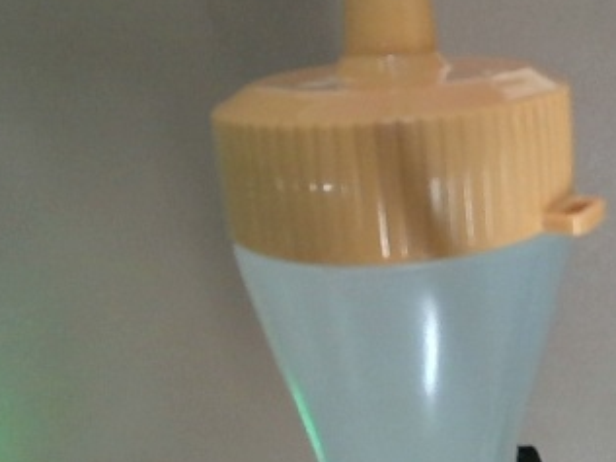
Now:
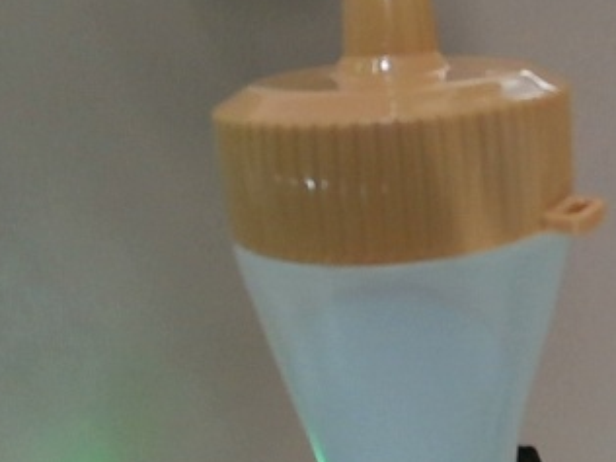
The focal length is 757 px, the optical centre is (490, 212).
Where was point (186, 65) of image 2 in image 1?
[180, 47]
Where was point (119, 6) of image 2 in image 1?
out of view
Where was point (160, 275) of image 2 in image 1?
[119, 253]
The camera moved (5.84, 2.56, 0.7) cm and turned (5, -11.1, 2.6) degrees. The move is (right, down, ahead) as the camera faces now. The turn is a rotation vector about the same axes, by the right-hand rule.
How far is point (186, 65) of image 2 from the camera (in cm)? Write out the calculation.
Same point in image 1: (180, 47)
Lens distortion: small
With the camera's turn undone = (180, 47) rotated by (-5, 11.1, -2.6) degrees = (338, 133)
Shift in x = 338 - 186 = 152 px
Pixels from centre = 338 - 490 = -152 px
Depth = (focal length × move right - pixels from centre × move ahead) / shift = (757 × 5.84 - (-152) × 0.7) / 152 = (4420.88 - (-106.4)) / 152 = 4527.28 / 152 = 29.8 cm
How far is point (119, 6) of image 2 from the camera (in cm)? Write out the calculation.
Same point in image 1: out of view, so can't triangulate
Depth ≈ 28.2 cm
